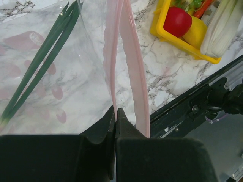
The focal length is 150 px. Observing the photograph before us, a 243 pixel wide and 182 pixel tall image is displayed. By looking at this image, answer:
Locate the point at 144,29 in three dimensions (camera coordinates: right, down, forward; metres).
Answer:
(0.057, -0.169, 0.390)

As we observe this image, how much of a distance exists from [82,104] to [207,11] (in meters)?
0.44

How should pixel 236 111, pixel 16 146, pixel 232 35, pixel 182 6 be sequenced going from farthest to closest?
pixel 236 111 → pixel 182 6 → pixel 232 35 → pixel 16 146

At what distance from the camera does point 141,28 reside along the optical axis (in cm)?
38.8

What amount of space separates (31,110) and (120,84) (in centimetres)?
21.1

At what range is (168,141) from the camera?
0.03 metres

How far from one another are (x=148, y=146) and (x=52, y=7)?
355 millimetres

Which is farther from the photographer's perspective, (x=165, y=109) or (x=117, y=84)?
(x=165, y=109)

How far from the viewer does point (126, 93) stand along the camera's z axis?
401mm

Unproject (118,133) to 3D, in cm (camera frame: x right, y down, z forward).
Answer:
(-0.2, 2.2, 8.2)

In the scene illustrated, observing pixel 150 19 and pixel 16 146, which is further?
pixel 150 19

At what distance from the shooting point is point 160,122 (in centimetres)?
46.8

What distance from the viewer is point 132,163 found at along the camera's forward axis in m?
0.03

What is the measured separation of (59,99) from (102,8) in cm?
22.7

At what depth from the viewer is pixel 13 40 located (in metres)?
0.28

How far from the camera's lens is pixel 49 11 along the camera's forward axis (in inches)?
11.66

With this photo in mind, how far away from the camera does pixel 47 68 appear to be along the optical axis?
31.1 cm
